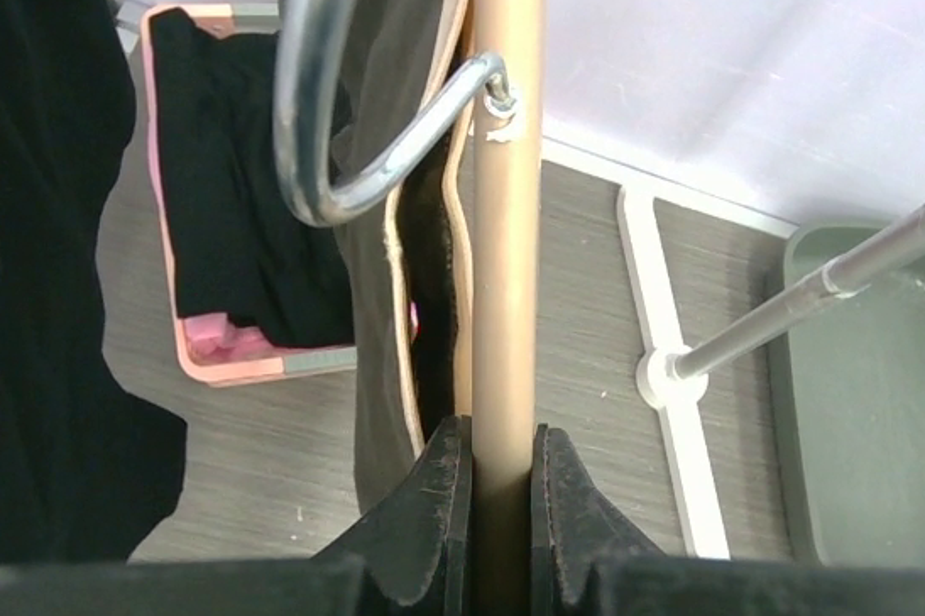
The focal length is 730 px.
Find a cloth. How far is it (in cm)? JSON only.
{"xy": [262, 273], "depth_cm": 51.6}
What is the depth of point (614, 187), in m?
0.71
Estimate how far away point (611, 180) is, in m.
0.71
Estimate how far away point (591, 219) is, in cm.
69.4
